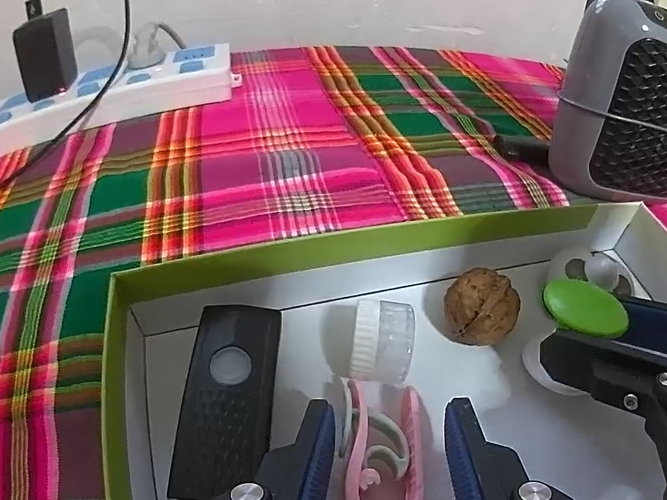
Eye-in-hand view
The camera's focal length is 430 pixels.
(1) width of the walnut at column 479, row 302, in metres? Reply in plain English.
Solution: For the walnut at column 479, row 302, the width is 0.029 metres.
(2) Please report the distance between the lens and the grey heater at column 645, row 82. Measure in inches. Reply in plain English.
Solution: The estimated depth of the grey heater at column 645, row 82 from the camera is 7.1 inches.
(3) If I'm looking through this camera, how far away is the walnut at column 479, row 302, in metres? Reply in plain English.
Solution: The estimated depth of the walnut at column 479, row 302 from the camera is 0.150 metres.
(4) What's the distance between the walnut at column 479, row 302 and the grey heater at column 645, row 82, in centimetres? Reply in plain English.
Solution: The real-world distance between the walnut at column 479, row 302 and the grey heater at column 645, row 82 is approximately 16.4 centimetres.
